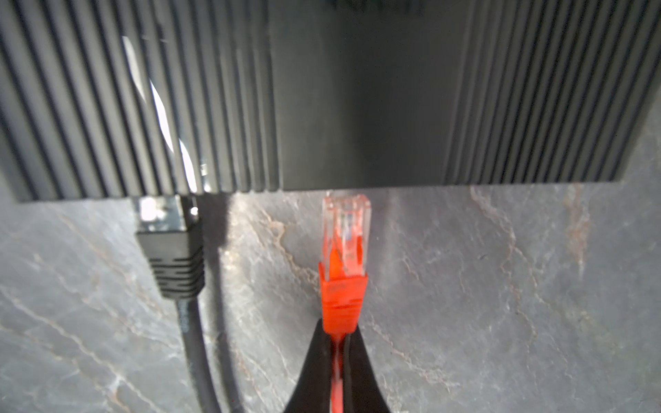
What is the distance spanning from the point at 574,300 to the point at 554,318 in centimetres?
1.2

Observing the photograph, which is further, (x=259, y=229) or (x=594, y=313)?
(x=594, y=313)

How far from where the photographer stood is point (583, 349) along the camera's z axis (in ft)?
0.432

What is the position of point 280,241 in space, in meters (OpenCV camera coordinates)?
(-0.020, 0.015, 0.085)

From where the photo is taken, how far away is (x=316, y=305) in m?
0.097

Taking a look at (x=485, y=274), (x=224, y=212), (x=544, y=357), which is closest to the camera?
(x=224, y=212)

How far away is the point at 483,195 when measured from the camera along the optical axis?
0.090m

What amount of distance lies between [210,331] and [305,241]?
0.177 feet

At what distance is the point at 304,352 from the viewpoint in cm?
10.4

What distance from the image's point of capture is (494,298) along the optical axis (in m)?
0.109

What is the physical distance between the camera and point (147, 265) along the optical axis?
0.267 ft

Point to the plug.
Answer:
(345, 246)

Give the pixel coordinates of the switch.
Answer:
[357, 100]

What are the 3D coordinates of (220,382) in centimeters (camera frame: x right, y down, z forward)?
(-5.1, 7.7, 10.3)

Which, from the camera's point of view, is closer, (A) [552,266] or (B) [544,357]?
(A) [552,266]

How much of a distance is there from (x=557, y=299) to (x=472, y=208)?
75mm

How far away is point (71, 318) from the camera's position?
3.32 inches

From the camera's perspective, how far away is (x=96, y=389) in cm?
9.6
